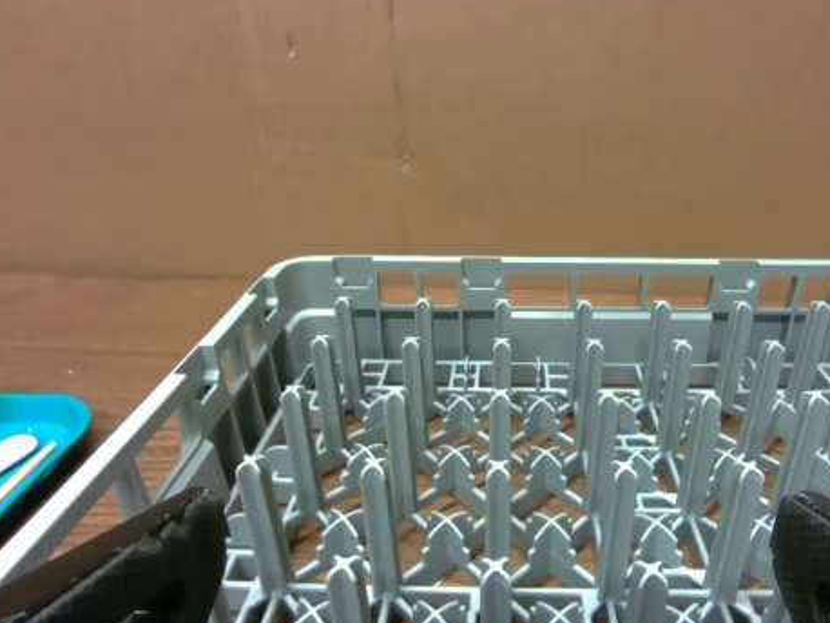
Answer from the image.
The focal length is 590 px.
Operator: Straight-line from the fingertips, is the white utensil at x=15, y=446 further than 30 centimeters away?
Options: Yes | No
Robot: Yes
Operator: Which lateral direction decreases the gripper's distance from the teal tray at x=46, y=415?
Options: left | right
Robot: left
